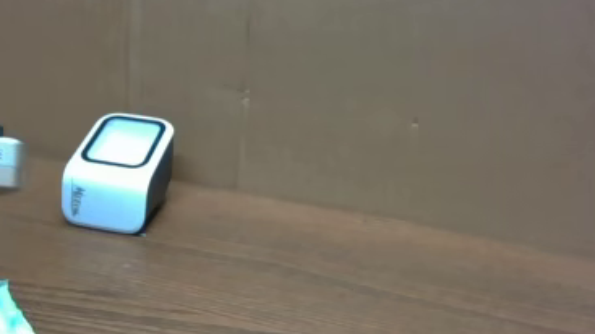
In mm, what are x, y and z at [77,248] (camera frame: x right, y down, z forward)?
(-207, 77, 472)

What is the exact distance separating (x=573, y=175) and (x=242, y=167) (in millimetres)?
360

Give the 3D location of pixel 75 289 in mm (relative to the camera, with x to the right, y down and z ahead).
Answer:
(-183, 101, 412)

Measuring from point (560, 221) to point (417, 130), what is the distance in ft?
0.606

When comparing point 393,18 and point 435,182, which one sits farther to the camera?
point 435,182

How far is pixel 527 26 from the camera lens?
545 millimetres

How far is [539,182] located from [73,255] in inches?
19.03

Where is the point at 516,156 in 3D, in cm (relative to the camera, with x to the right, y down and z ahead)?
(23.0, -1.0, 58.5)

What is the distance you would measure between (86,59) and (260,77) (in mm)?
218

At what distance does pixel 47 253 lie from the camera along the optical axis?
45.6cm

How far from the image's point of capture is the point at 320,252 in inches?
20.86

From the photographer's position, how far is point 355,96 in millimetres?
593

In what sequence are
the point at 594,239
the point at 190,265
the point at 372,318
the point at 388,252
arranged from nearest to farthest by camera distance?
1. the point at 372,318
2. the point at 190,265
3. the point at 388,252
4. the point at 594,239

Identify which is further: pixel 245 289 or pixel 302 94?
pixel 302 94

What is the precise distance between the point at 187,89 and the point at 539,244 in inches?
17.22

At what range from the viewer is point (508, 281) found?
0.525 metres

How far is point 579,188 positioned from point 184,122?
0.444 meters

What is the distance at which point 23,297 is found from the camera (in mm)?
393

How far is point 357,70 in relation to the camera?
1.915 feet

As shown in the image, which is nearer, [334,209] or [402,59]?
[402,59]

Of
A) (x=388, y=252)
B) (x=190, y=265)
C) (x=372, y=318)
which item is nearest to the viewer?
(x=372, y=318)

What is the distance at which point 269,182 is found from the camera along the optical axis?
2.103 feet

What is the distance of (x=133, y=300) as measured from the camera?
409 millimetres
